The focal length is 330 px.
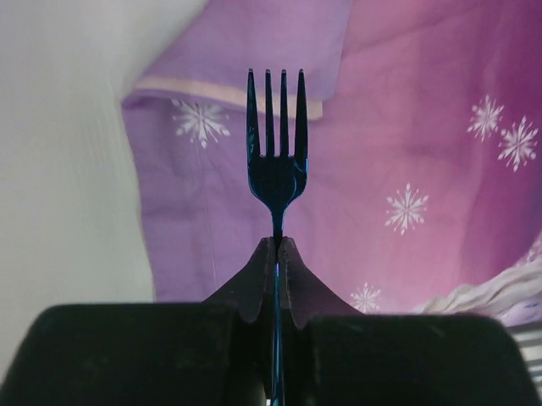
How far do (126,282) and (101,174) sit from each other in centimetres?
8.6

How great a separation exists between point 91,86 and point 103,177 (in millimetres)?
61

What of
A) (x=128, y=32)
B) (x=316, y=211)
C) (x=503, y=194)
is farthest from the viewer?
(x=503, y=194)

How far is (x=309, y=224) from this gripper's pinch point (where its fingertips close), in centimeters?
12.5

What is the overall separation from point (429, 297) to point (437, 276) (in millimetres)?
23

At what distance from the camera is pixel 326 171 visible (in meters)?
0.26

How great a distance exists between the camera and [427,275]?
1.015 feet

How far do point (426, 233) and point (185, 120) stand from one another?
22.4cm

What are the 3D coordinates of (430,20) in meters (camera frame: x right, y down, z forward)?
(0.115, -0.135, 0.242)

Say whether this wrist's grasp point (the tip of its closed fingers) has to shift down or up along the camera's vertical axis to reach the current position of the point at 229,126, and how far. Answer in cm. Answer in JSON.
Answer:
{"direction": "up", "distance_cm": 7.4}

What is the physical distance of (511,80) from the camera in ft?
0.87

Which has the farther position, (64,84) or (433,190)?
(433,190)

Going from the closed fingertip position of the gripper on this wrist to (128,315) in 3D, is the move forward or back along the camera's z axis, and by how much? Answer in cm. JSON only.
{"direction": "back", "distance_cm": 11.6}

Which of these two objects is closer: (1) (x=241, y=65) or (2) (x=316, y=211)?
(1) (x=241, y=65)

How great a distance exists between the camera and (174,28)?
0.701 feet

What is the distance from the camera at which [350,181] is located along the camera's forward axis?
0.870 feet

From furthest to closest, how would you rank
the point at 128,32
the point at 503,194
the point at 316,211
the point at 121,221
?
the point at 503,194
the point at 316,211
the point at 121,221
the point at 128,32

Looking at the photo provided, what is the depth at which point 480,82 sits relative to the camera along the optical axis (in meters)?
0.26

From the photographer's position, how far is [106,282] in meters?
0.26

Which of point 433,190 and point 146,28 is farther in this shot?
point 433,190

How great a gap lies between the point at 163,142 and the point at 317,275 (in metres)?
0.17

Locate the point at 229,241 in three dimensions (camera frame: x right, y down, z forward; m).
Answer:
(-0.036, 0.030, 0.263)

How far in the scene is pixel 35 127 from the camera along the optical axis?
0.22 m

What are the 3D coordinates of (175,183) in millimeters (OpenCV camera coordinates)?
(-73, -14, 241)

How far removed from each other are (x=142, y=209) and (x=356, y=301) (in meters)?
0.20

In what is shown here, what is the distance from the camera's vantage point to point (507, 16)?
252 millimetres

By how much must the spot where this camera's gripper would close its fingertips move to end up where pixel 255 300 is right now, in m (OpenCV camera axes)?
(-0.006, 0.004, -0.069)
